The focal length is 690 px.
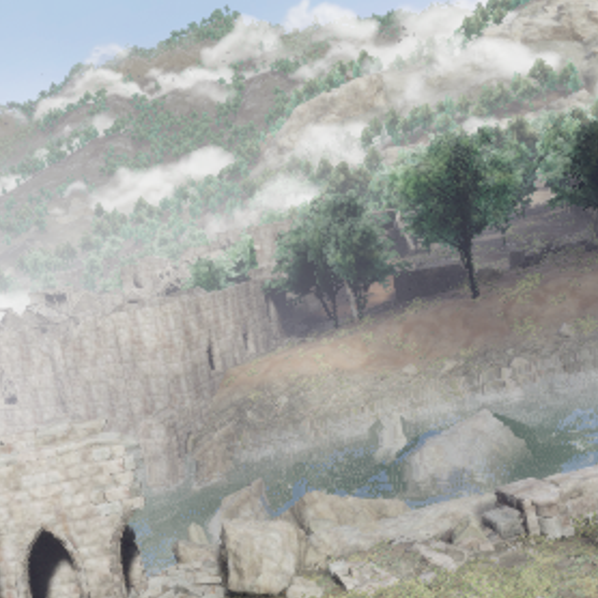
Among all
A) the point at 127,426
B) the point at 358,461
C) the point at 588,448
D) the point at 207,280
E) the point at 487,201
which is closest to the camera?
the point at 588,448

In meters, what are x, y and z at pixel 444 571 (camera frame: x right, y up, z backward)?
(3.55, -6.99, -18.71)

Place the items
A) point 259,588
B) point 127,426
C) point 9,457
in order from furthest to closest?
point 127,426 > point 9,457 > point 259,588

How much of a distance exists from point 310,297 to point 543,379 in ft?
113

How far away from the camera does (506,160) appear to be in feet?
174

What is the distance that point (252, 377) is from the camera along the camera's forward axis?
2022 inches

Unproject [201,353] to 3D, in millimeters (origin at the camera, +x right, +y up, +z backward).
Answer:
(-7402, -4036, -49759)

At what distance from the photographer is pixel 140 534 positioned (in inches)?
1379

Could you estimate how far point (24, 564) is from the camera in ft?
67.2

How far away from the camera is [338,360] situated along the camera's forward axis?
2003 inches

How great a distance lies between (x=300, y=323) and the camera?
7205cm

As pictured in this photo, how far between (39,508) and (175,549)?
631cm

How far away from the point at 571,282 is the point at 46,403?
38.8 m

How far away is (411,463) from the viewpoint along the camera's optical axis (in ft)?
112

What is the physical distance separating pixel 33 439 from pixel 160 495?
17.8 m

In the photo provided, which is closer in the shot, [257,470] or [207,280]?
[257,470]

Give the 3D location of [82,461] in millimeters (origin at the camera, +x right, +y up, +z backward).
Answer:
(-6752, -5035, -20646)

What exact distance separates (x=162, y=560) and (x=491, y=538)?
16367 mm

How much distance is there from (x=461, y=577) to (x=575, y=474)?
5.48 m

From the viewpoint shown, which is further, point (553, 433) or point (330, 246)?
point (330, 246)

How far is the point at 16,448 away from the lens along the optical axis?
2323 cm

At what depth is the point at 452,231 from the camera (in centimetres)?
5232
